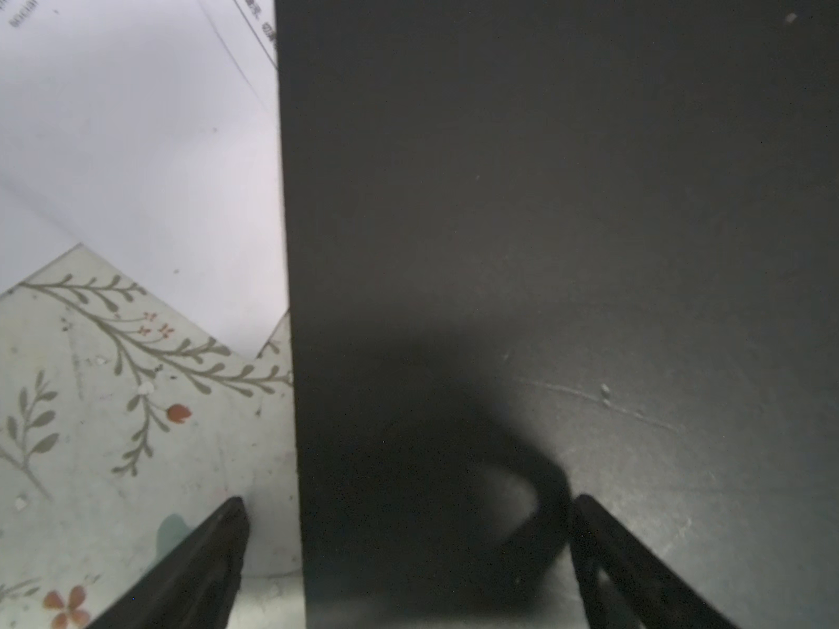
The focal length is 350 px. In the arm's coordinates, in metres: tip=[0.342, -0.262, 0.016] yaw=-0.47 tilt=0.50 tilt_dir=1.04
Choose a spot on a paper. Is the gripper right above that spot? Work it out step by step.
Paper: at (116, 103)
Going straight down, the gripper lands at: (405, 515)
Error right in the image ≈ -0.079 m
Error up in the image ≈ 0.105 m
Image right, in the arm's axes = (cos(yaw), sin(yaw)) = (cos(-0.47), sin(-0.47)) = (0.892, -0.453)
Image up, in the arm's axes = (-sin(yaw), cos(yaw)) = (0.453, 0.892)
Move = error right × image right + error up × image up = -0.079 × (0.892, -0.453) + 0.105 × (0.453, 0.892) = (-0.023, 0.129) m
Target = tip + move = (0.342, -0.262) + (-0.023, 0.129) = (0.319, -0.133) m
Distance to move = √((-0.023)² + 0.129²) = 0.131 m
Lined up (within 0.02 m)? 0.131 ≥ 0.02, so no
